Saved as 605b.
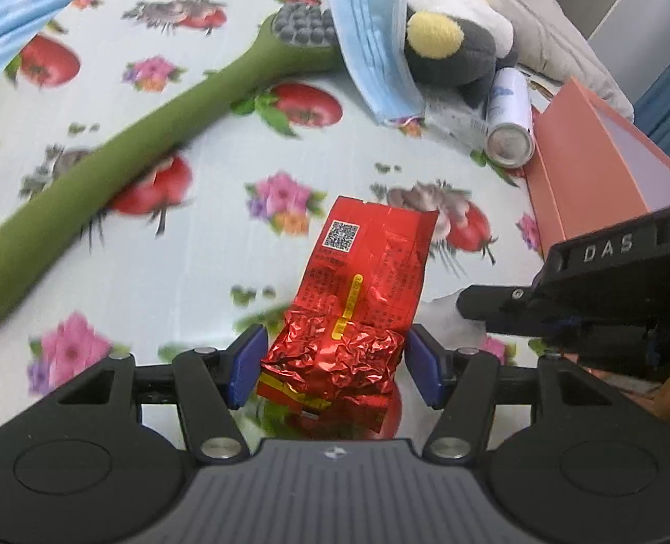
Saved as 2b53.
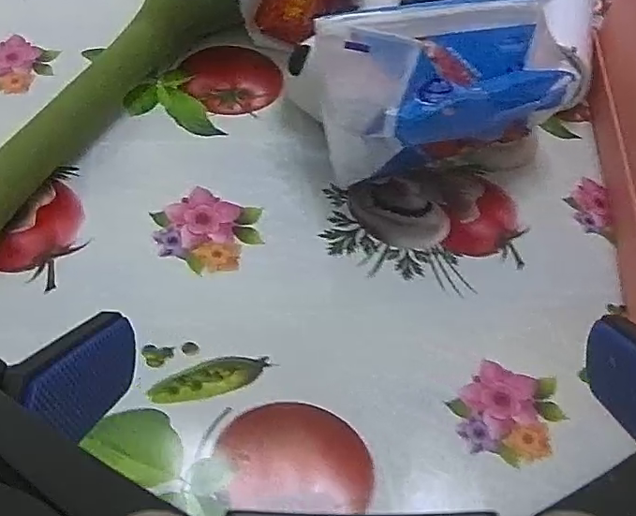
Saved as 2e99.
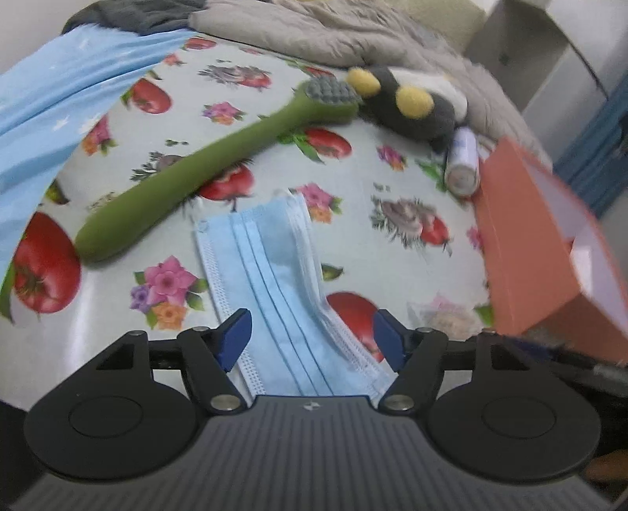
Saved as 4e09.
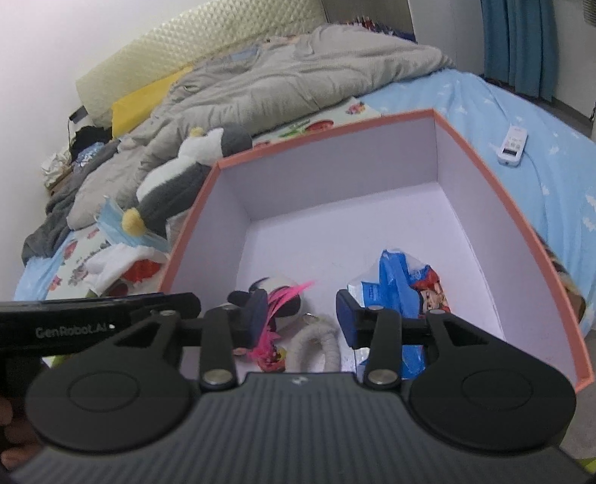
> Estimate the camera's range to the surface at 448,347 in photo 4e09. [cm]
6.9
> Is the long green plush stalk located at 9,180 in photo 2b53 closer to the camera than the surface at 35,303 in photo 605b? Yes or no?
no
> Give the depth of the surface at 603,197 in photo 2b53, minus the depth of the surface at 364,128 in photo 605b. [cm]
9.6
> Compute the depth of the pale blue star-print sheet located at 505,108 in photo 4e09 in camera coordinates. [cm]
44.9
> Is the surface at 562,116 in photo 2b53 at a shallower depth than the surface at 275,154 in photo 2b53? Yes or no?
no
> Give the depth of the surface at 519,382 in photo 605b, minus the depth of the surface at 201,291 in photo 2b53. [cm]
-25.6
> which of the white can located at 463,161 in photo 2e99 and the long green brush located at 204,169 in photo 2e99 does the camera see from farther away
white can
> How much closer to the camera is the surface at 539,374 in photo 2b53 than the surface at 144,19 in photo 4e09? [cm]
89.6
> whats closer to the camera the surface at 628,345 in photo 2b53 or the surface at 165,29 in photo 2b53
surface at 628,345 in photo 2b53
